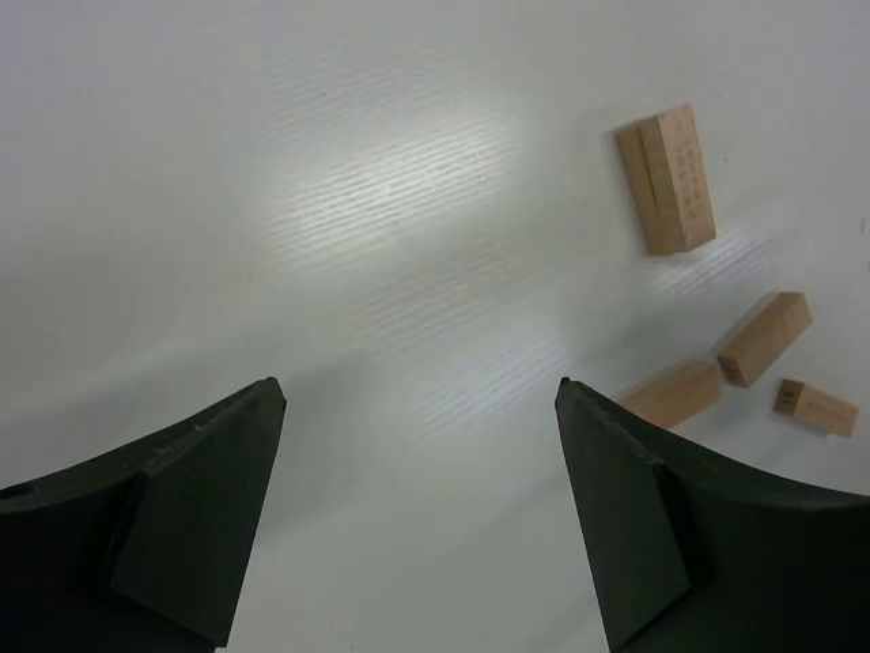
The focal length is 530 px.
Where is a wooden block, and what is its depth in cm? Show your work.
Position in the image: (766, 339)
Endpoints: (750, 322), (781, 353)
Span in the image = sqrt((781 - 750)^2 + (353 - 322)^2) = 44 px
Actual span ≈ 2.9 cm
Distance = focal length * actual span / span in the image = 530 * 2.9 / 44 = 34.9 cm
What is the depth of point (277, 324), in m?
0.233
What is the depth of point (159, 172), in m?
0.208
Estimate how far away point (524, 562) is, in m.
0.304
